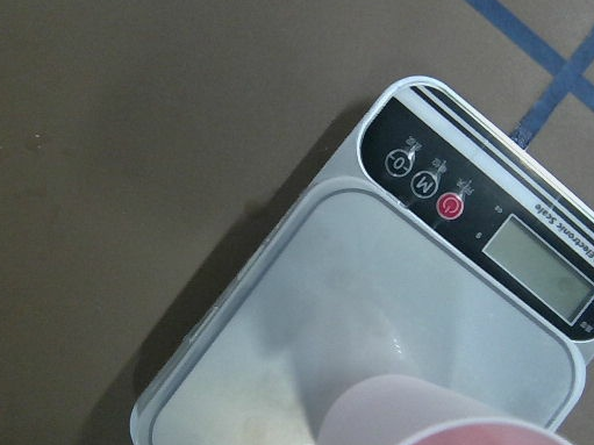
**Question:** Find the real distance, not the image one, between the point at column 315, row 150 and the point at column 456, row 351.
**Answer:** Approximately 10.7 cm.

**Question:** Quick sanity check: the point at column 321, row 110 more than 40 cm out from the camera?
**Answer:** No.

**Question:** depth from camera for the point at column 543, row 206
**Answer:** Approximately 24.0 cm.

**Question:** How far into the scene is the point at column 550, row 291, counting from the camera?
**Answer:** Approximately 24.1 cm.

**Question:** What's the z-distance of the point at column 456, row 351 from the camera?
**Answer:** Approximately 22.5 cm.

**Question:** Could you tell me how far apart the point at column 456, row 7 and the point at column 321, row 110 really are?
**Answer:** Approximately 7.9 cm.

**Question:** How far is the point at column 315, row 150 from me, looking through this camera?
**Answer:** Approximately 25.0 cm.

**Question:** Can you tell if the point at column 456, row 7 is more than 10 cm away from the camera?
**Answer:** Yes.

